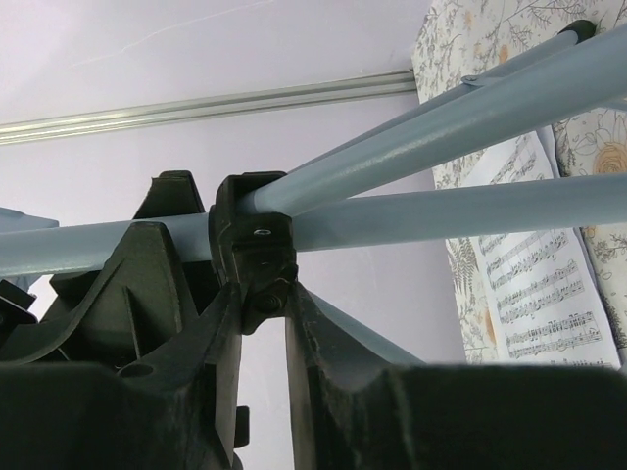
measured fingertip distance to the paper seen at [550, 325] (centimetres) = 38.3
